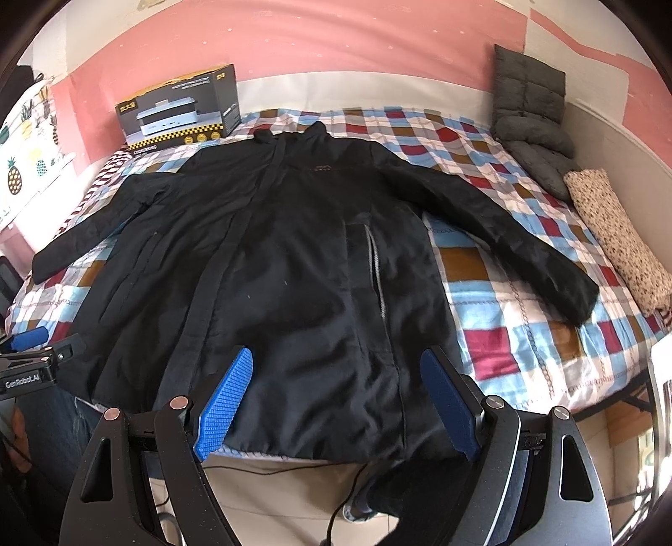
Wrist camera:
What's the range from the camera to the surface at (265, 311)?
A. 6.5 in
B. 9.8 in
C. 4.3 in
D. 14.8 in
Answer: B
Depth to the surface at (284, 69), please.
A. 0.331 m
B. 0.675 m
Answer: B
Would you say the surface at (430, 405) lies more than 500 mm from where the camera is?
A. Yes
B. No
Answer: B
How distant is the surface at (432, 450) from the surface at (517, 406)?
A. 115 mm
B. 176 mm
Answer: A
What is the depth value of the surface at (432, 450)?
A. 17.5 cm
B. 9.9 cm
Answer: A
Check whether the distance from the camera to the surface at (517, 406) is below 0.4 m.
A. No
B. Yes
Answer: B
